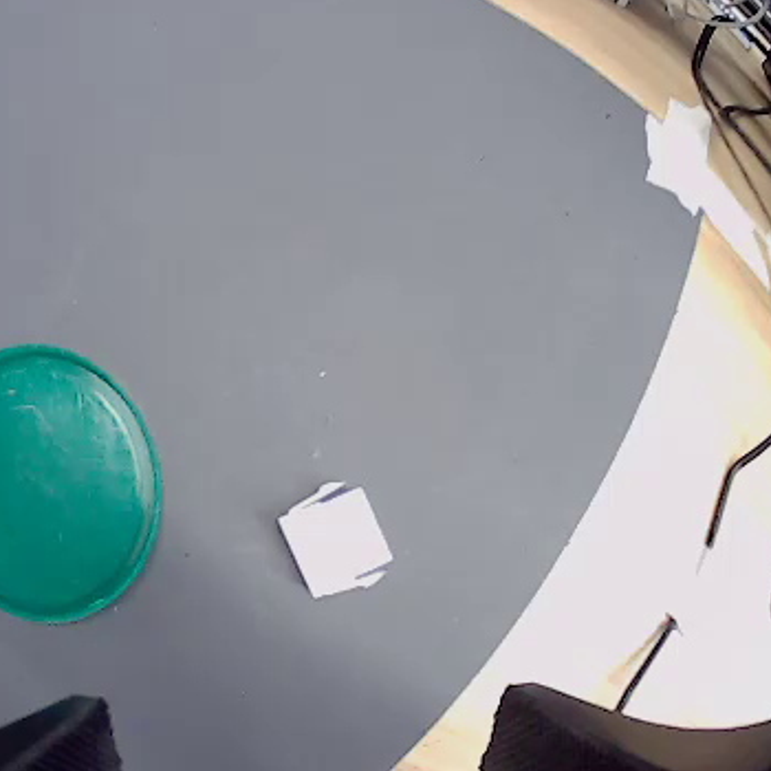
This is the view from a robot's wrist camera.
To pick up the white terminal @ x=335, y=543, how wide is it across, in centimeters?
2.4 centimeters
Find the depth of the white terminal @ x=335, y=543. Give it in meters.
0.164 meters
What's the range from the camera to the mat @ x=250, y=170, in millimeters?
193 millimeters
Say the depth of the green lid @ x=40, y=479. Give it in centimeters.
17.2 centimeters
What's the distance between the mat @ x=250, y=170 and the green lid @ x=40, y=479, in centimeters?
11.8 centimeters
